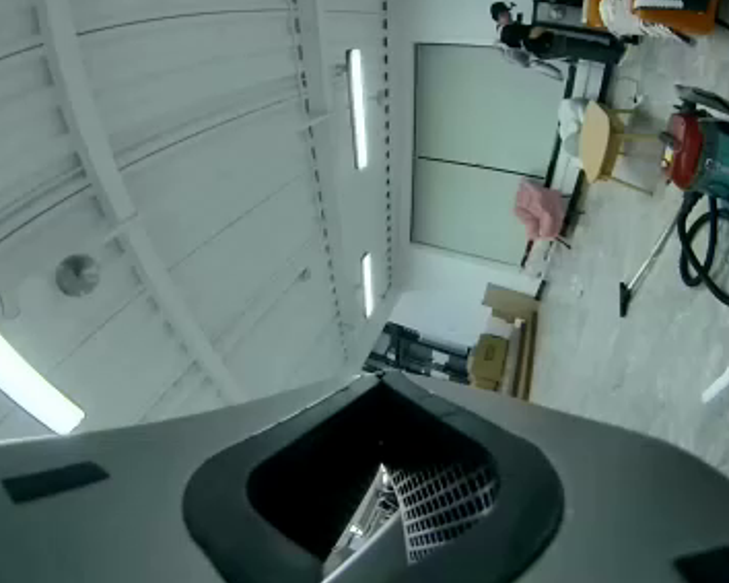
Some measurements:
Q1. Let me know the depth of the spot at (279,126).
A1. Seen from the camera, the spot at (279,126) lies at a depth of 7.6 ft.

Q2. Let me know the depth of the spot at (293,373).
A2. Seen from the camera, the spot at (293,373) lies at a depth of 12.7 ft.

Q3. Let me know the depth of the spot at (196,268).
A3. Seen from the camera, the spot at (196,268) lies at a depth of 6.9 ft.

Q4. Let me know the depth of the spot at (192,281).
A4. Seen from the camera, the spot at (192,281) lies at a depth of 6.9 ft.

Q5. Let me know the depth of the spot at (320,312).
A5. Seen from the camera, the spot at (320,312) lies at a depth of 13.3 ft.

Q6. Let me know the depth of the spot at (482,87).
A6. Seen from the camera, the spot at (482,87) lies at a depth of 11.4 ft.

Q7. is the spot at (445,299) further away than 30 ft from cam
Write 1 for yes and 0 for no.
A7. 0

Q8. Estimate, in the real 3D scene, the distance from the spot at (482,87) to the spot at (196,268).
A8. The segment joining the spot at (482,87) and the spot at (196,268) has a length of 13.5 ft.

